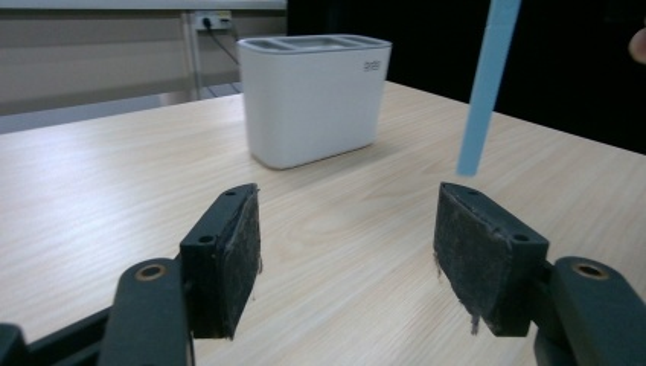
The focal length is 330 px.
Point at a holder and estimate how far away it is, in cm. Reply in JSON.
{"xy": [317, 98], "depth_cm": 30.7}
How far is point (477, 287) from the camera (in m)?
0.080
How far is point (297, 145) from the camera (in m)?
0.321
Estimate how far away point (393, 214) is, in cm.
27.9
